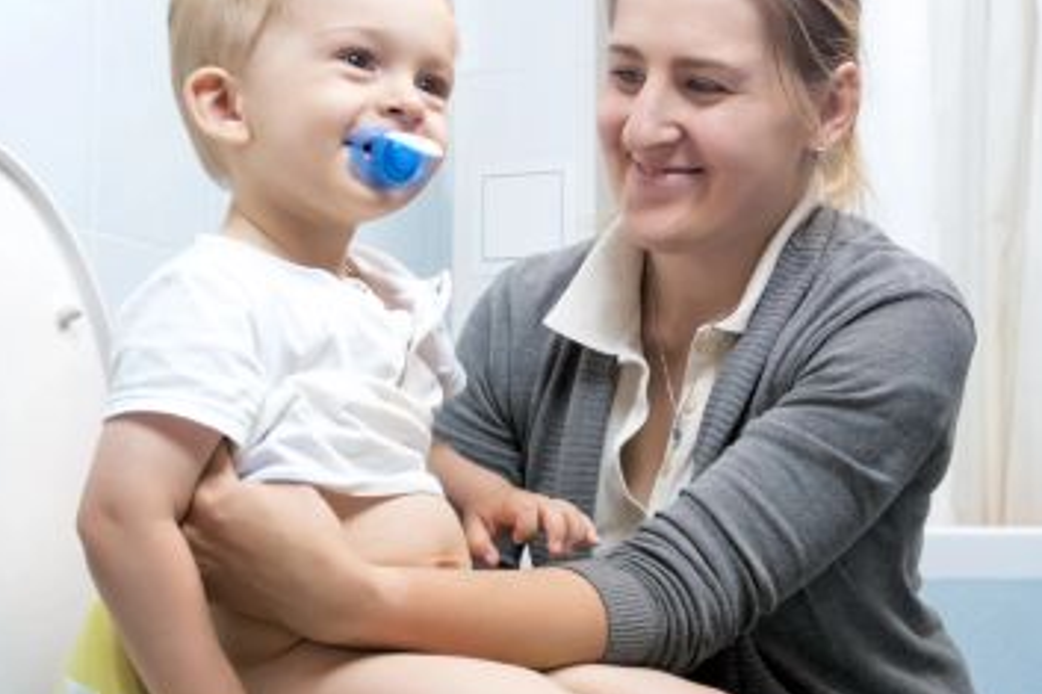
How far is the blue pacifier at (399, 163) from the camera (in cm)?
95.9
